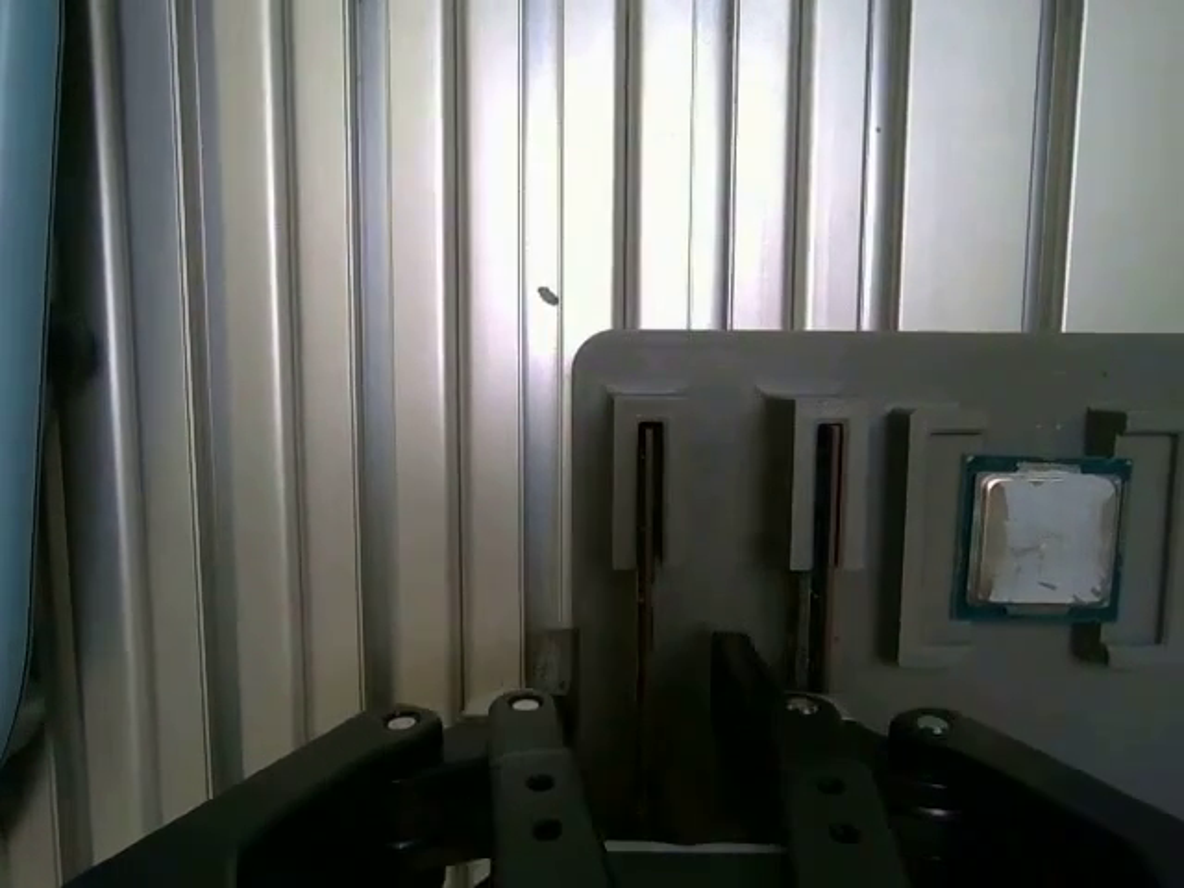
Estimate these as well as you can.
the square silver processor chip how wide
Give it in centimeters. Around 3.3 centimeters, I'd say.
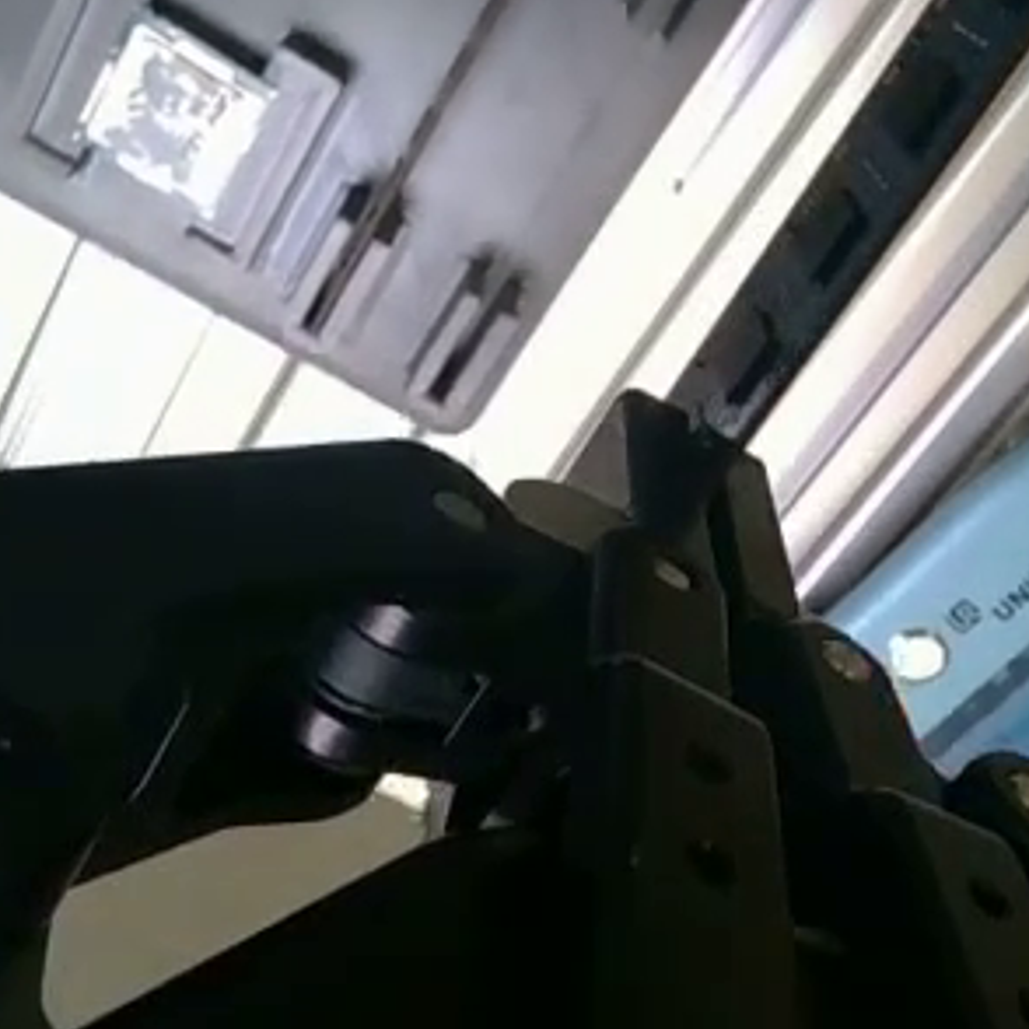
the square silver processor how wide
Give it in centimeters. Around 3.8 centimeters, I'd say.
